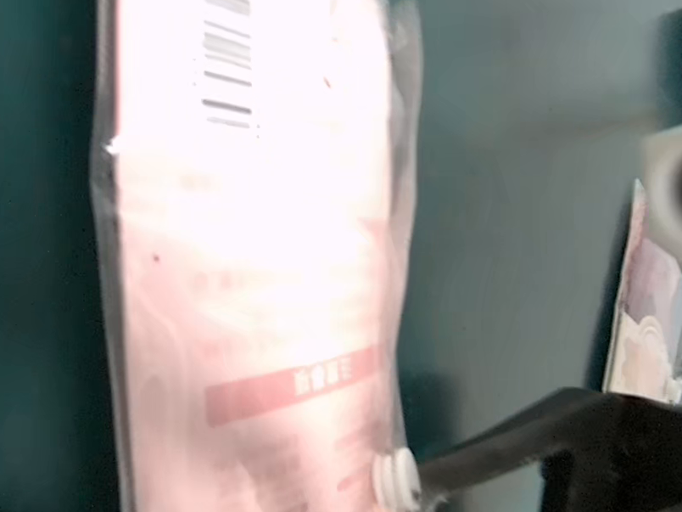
How far is pixel x=20, y=96 from me, looking through this camera? Use cm.
7.7
Quick one: depth of pixel x=391, y=281? Use cm.
14.7
What's the z-distance of pixel x=143, y=239 from the camera? Use cm.
8.0
Report the depth value at pixel x=580, y=442. Use cm.
16.3
What is the depth value of pixel x=286, y=298? Use cm.
10.2
What depth would a depth sensor at the camera report for pixel x=532, y=346? Use cm.
22.3
Determine whether pixel x=205, y=236 is located at a distance greater than 21 centimeters from the camera. Yes or no?
no
Using depth, how far is pixel x=391, y=281 from pixel x=143, y=239? Use cm.
7.8
